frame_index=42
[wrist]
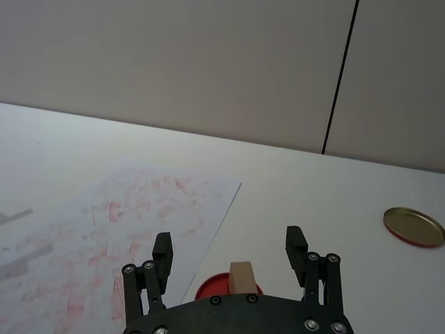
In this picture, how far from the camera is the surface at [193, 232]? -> Close to 0.323 m.
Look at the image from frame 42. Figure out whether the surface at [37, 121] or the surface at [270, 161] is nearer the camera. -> The surface at [270, 161] is closest.
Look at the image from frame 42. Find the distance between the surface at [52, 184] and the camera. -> The depth is 0.390 m.
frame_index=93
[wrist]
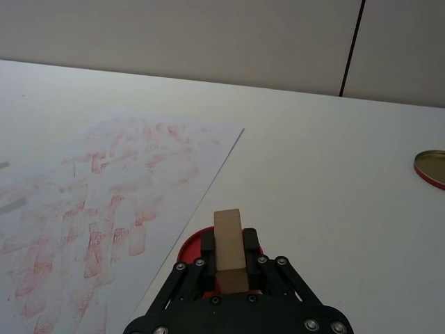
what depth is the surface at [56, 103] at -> The depth is 0.428 m.
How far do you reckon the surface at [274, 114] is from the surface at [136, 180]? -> Roughly 0.212 m in a straight line.
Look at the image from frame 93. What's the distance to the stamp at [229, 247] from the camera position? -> The depth is 0.156 m.
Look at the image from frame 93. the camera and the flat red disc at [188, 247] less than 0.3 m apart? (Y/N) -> Y
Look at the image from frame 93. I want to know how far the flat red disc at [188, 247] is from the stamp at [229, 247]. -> I get 0.064 m.
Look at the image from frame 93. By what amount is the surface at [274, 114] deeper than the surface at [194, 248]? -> By about 0.178 m.
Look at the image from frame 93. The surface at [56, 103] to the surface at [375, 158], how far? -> Close to 0.462 m.
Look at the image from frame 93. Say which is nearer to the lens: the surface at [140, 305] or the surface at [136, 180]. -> The surface at [140, 305], it seems.
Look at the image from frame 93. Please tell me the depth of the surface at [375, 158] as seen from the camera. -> Close to 0.305 m.
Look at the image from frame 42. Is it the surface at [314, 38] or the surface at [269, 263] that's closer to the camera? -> Should be the surface at [269, 263].
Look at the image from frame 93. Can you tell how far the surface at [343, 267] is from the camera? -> Approximately 0.199 m.
